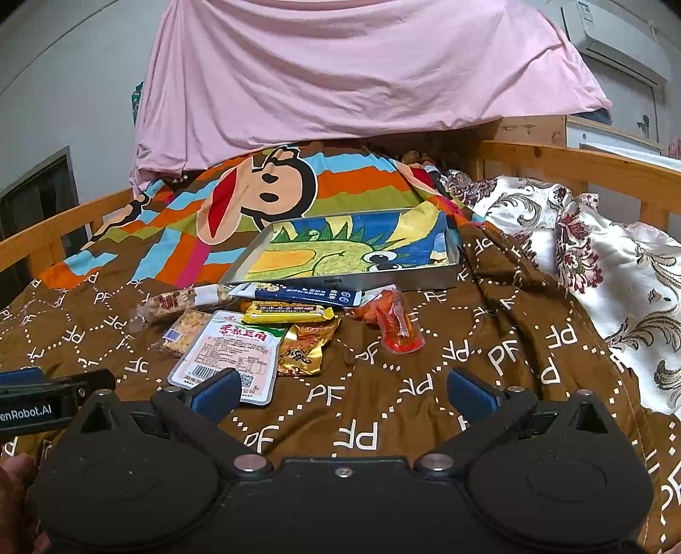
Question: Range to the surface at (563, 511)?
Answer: Estimated at 3.5 centimetres.

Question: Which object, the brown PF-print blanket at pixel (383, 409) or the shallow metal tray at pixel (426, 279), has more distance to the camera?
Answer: It's the shallow metal tray.

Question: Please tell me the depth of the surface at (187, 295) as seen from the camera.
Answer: 38.0 centimetres.

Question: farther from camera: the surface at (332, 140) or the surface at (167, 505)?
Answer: The surface at (332, 140) is the more distant one.

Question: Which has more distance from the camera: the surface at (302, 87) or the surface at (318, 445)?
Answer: The more distant is the surface at (302, 87).

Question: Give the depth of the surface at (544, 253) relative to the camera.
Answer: It's roughly 34.8 centimetres from the lens.

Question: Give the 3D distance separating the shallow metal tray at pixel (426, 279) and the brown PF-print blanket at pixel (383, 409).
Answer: The distance is about 21.5 centimetres.

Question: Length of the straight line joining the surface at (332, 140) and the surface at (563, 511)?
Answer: About 92.3 centimetres, straight-line.

